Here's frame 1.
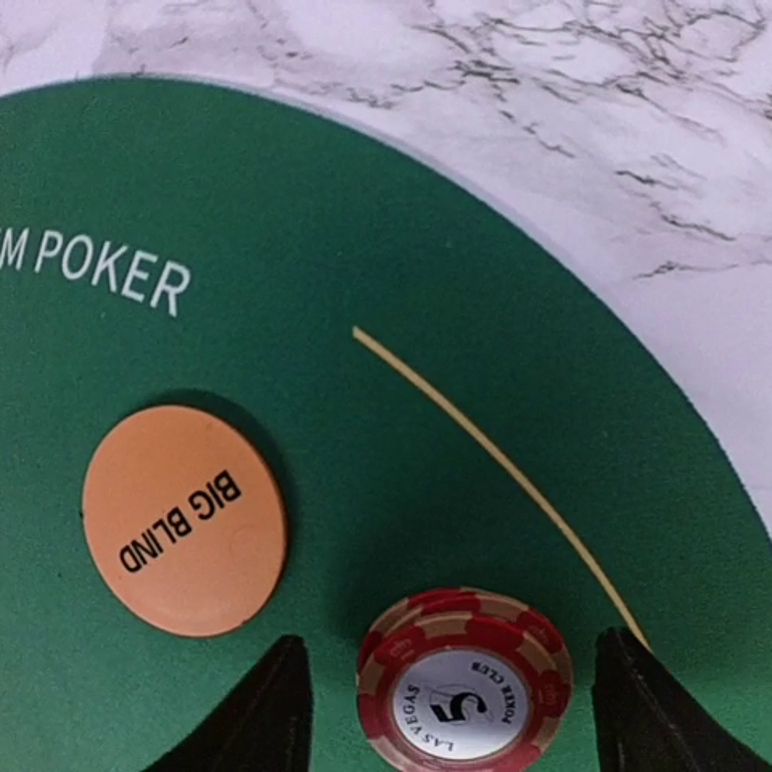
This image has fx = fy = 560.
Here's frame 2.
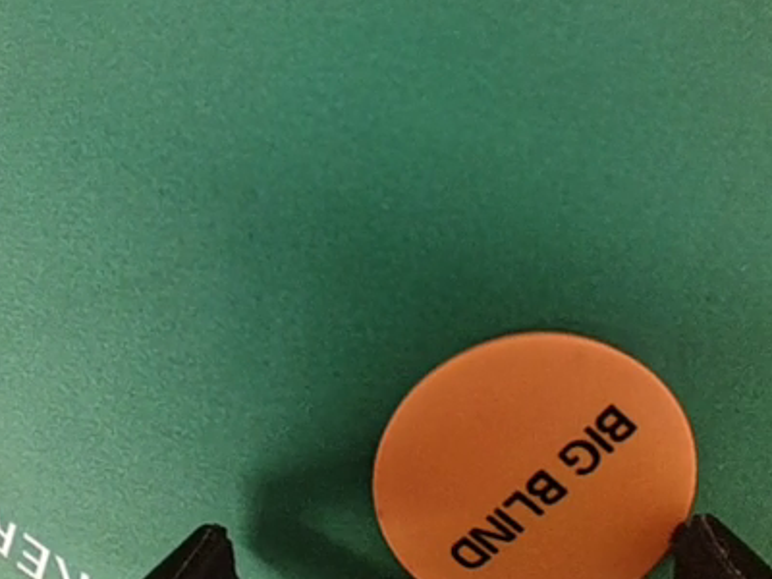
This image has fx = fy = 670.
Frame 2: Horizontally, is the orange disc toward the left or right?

right

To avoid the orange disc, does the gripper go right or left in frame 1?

right

